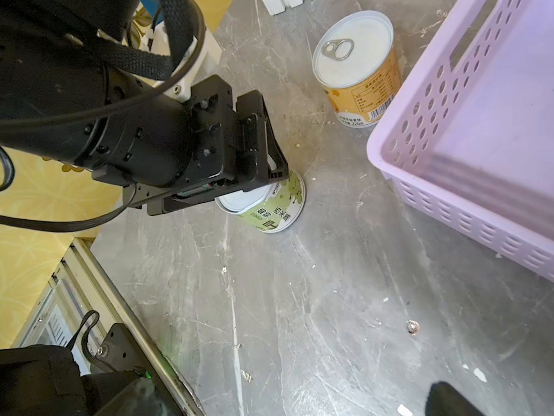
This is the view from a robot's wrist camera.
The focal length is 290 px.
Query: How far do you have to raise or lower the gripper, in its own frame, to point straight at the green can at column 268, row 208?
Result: It's 20 mm down.
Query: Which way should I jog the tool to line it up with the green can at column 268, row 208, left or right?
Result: Left for the green can at column 268, row 208.
